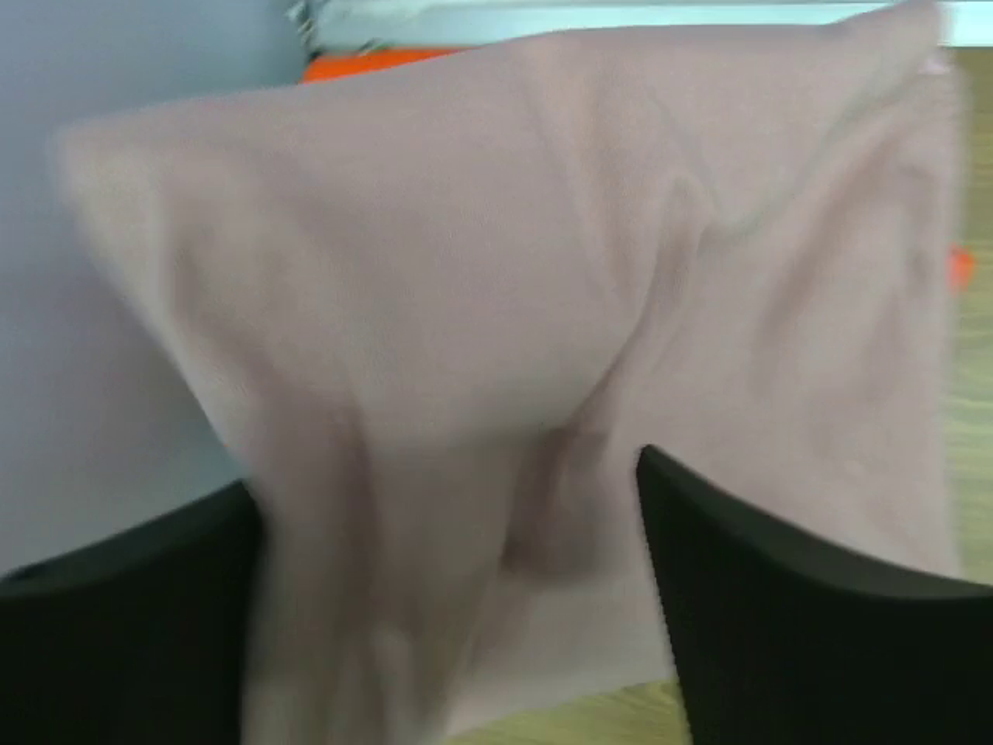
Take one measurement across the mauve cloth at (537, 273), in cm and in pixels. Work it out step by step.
True size ≈ 20.9 cm
Edge pixels: (495, 46), (614, 687)
Size in the image = √((614 - 495)² + (687 - 46)²) = 652 px
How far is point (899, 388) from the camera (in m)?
0.218
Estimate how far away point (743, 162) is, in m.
0.198
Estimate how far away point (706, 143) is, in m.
0.194
